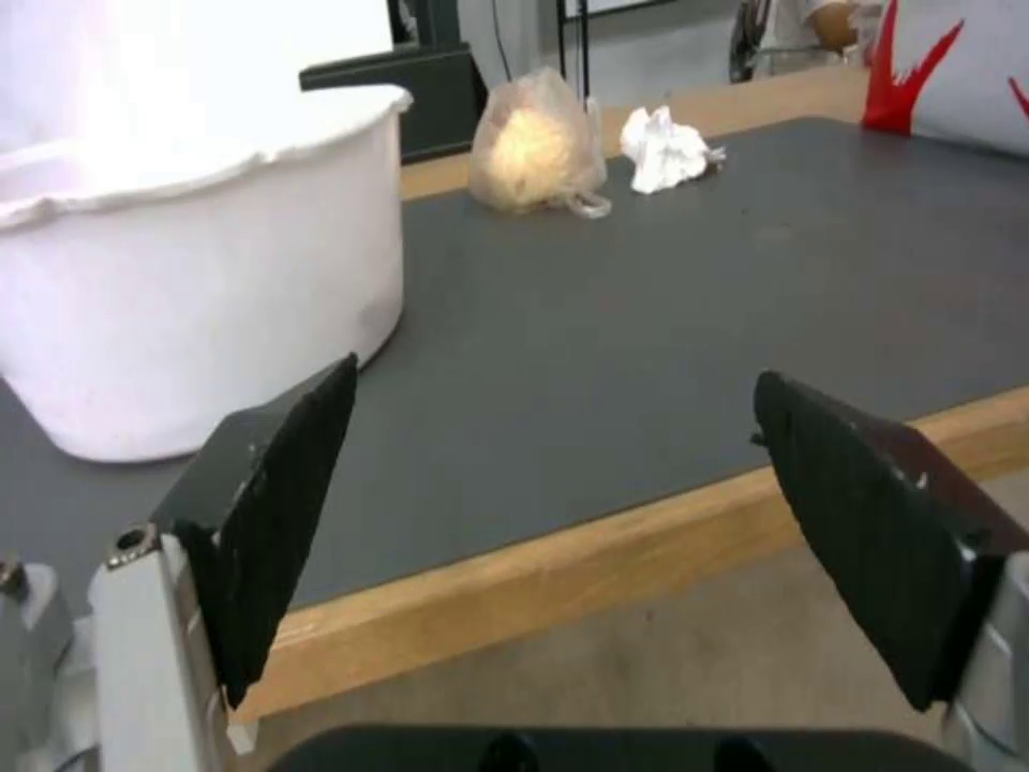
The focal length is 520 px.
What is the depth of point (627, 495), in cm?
18.3
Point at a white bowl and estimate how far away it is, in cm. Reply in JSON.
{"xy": [183, 280], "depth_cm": 18.8}
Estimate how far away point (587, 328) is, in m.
0.27
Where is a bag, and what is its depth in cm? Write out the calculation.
Pixel: (537, 151)
Opposite edges: (475, 136), (601, 144)
Size in pixels = √((601 - 475)² + (144 - 136)²) = 126 px
Physical size ≈ 10.3 cm
Depth = focal length × physical size / size in pixels = 520 × 10.3 / 126 = 42.5 cm
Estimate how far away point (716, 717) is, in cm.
94.1
